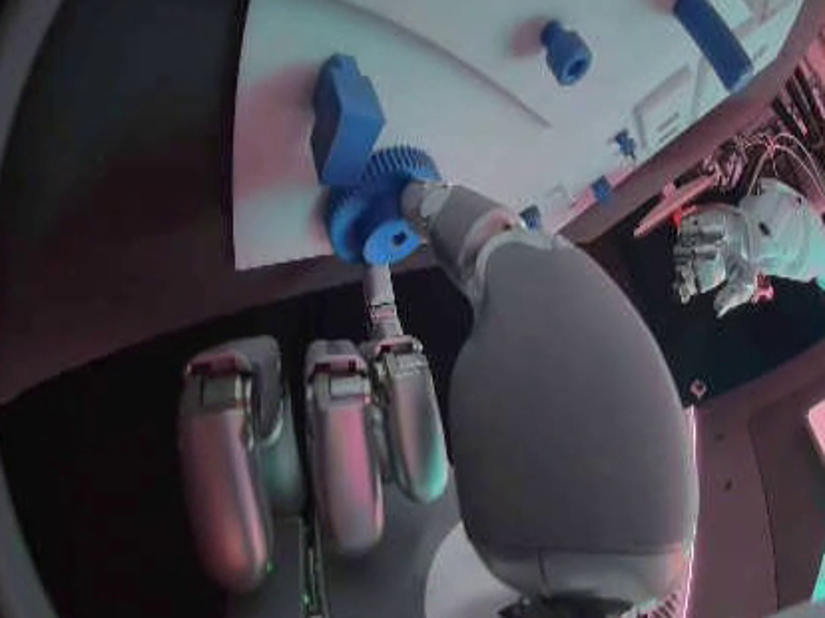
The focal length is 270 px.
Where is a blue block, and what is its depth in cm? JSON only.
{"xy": [349, 116], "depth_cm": 5.2}
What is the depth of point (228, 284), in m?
0.121
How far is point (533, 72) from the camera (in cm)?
8.0
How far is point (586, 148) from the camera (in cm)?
17.9
